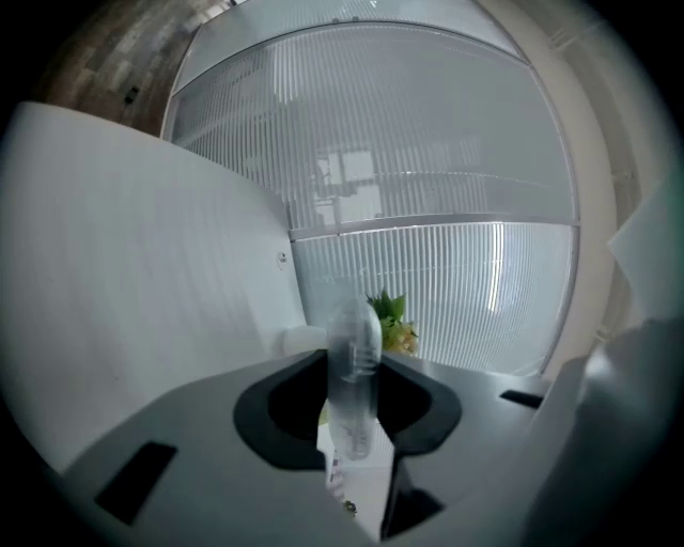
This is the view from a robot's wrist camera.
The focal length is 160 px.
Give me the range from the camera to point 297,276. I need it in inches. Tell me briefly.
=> Along the camera's viewing axis, point 297,276 is 21.6 inches out.
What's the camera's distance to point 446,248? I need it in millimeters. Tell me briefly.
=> Along the camera's viewing axis, point 446,248 is 484 millimeters out.
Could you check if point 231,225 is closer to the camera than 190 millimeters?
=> no
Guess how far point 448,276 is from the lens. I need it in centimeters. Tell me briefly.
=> The z-distance from the camera to point 448,276 is 50.6 centimeters.
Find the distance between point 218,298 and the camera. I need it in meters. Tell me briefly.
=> The distance from the camera to point 218,298 is 0.221 meters.
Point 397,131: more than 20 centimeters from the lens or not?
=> yes
